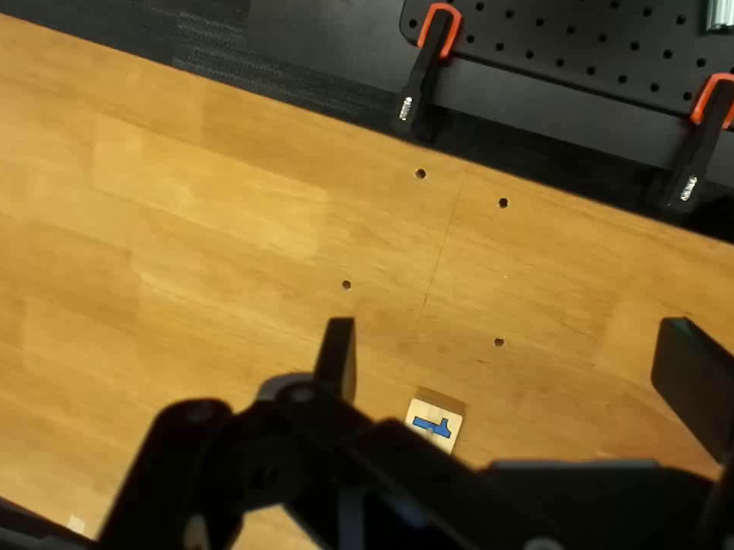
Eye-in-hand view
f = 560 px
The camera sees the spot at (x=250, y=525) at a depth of 26.2 inches.
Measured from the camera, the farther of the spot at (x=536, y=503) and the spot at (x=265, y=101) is the spot at (x=265, y=101).
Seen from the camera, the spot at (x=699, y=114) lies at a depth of 16.5 inches.
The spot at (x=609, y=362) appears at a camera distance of 19.2 inches.
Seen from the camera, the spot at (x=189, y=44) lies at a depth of 43.5 inches.
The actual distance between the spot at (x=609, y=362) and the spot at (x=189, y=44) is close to 38.5 inches.
